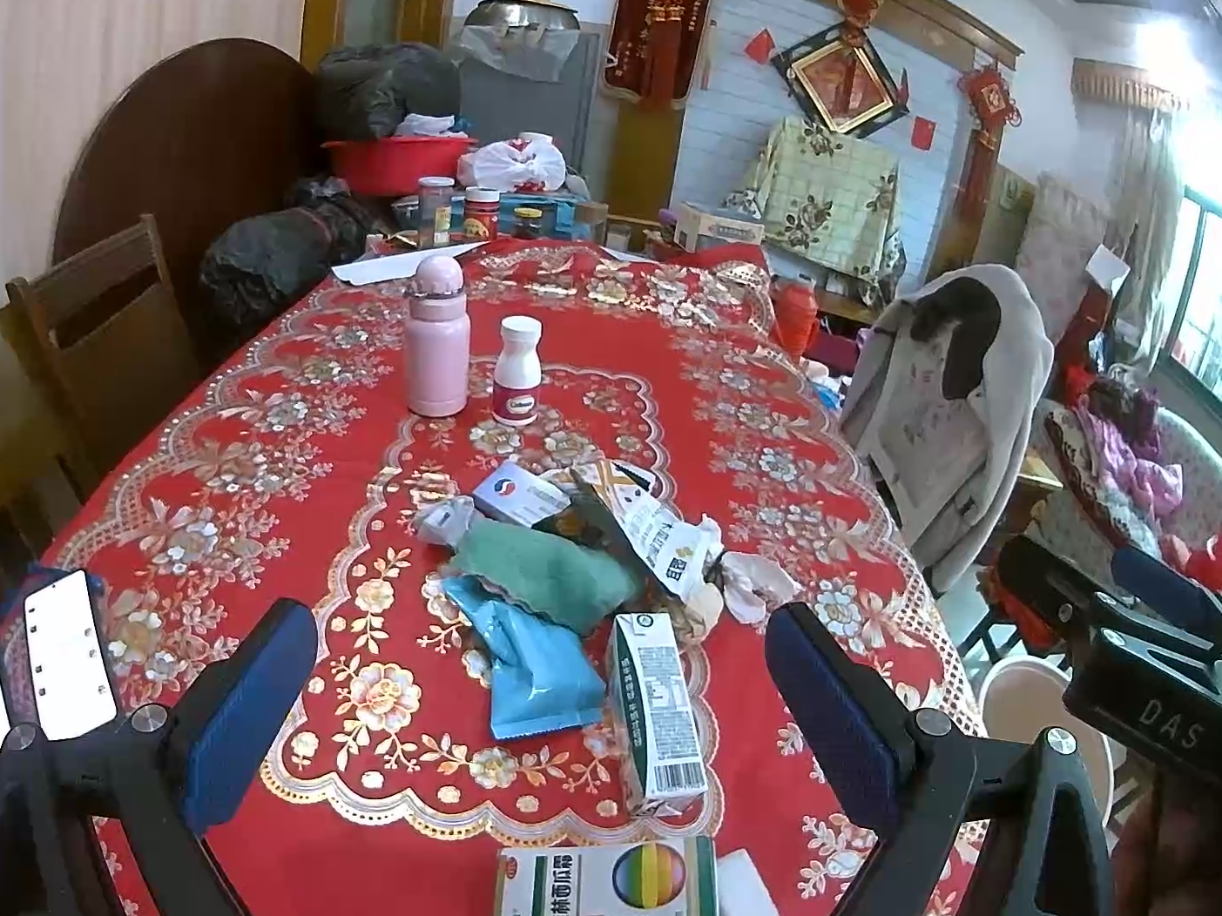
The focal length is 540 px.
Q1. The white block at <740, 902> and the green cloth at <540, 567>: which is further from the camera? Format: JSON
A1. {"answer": "green cloth"}

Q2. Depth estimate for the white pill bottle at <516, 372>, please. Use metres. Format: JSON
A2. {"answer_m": 0.537}

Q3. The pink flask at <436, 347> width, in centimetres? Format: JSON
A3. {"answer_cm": 6.7}

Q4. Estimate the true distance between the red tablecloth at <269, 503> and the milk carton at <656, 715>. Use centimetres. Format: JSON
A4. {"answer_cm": 36.1}

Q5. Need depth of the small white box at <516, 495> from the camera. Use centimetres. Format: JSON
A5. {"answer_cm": 44.4}

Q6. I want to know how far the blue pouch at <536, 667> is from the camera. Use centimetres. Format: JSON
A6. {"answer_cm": 30.3}

